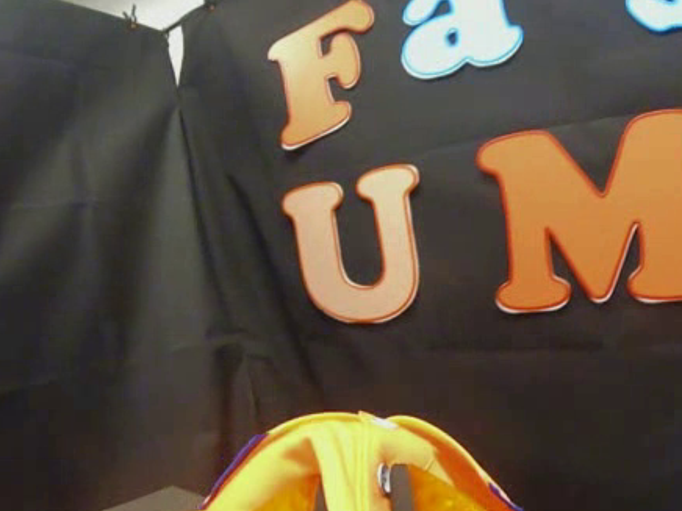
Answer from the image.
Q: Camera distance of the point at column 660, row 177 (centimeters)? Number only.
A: 64.5
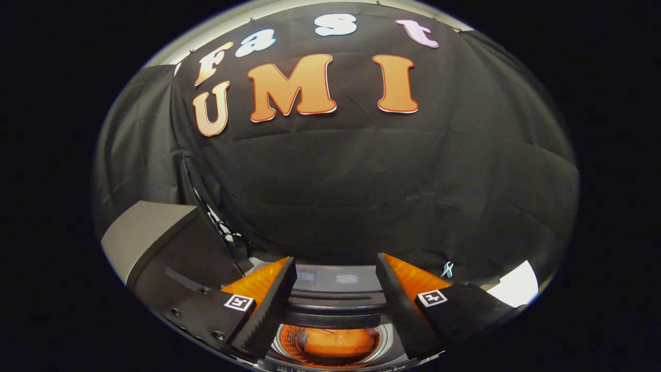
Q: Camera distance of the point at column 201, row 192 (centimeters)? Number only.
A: 80.0
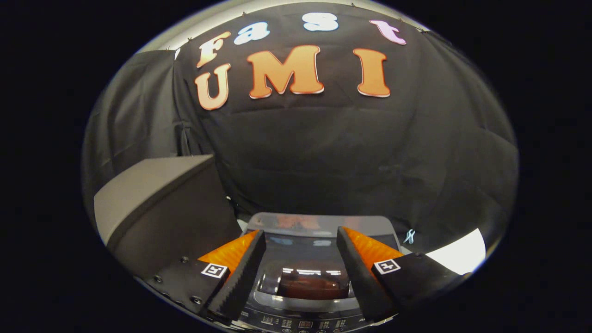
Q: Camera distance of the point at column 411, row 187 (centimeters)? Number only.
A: 71.5
